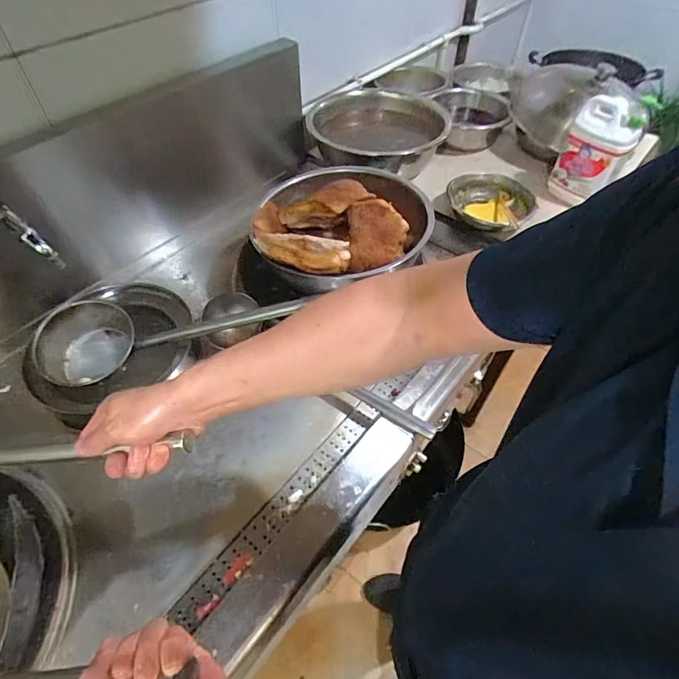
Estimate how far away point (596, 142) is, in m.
1.080
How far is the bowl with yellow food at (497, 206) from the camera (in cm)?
118.5
